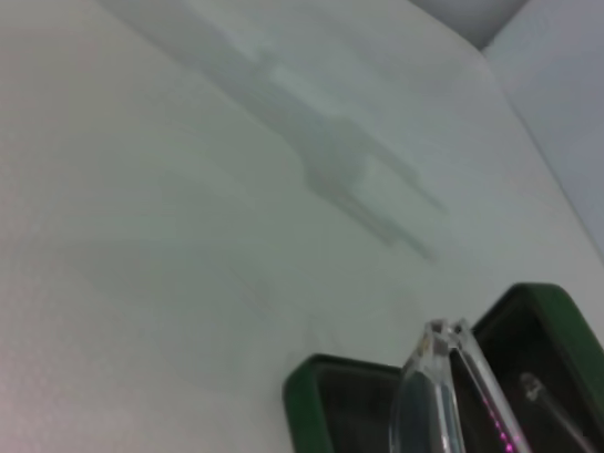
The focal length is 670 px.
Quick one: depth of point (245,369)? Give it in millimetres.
228 mm
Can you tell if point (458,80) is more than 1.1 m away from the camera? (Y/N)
N
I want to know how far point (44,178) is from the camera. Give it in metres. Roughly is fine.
0.23 m
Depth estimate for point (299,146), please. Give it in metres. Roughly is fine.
0.35 m
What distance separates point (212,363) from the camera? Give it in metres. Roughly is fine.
0.22 m
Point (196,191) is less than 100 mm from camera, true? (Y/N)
N
